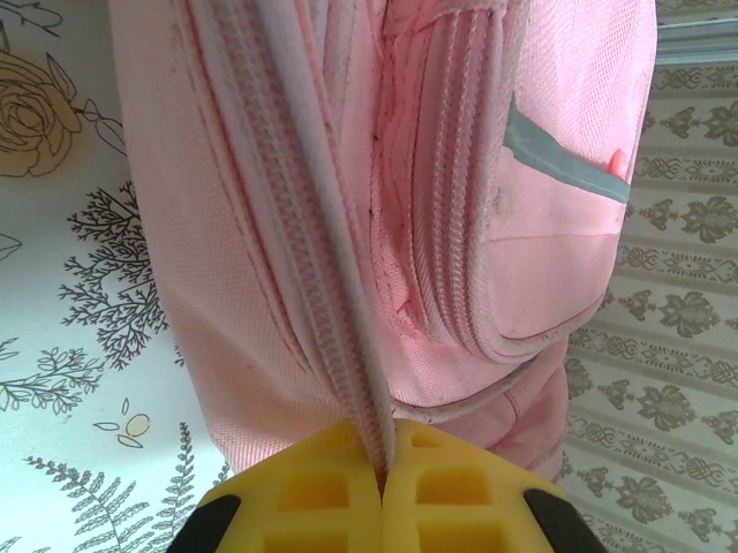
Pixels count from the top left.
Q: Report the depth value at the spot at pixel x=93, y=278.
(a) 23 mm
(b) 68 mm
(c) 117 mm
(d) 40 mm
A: c
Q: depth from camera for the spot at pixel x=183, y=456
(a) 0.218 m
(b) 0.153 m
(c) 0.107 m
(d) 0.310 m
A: b
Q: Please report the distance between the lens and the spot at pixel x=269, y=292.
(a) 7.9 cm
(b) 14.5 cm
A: a
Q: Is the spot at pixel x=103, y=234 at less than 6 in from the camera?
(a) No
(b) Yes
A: b
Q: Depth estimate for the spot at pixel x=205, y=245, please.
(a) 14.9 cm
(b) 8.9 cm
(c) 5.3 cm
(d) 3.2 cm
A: b
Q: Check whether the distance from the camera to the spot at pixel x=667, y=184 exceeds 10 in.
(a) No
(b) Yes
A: b
